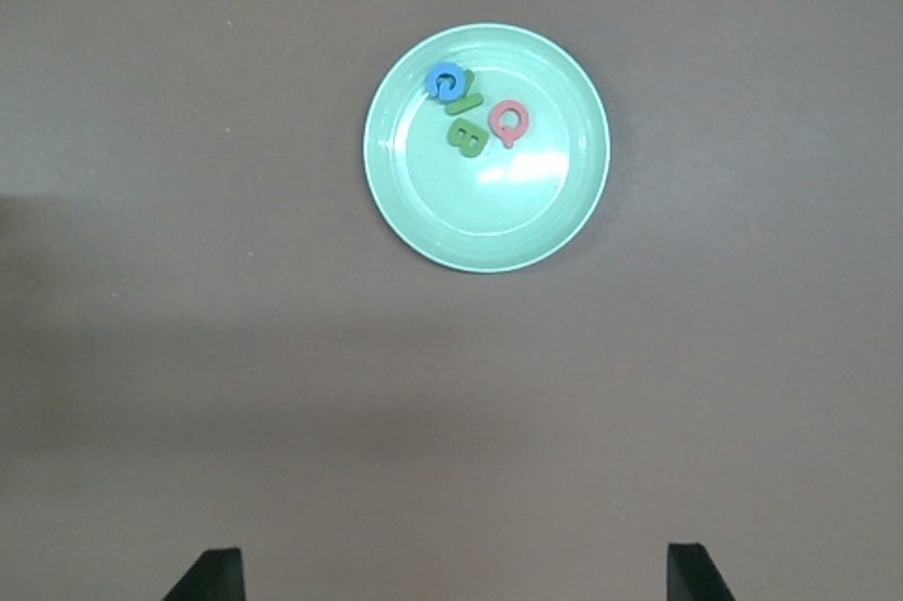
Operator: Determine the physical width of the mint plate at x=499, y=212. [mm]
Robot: About 199 mm.
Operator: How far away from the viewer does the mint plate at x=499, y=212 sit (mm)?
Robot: About 600 mm.
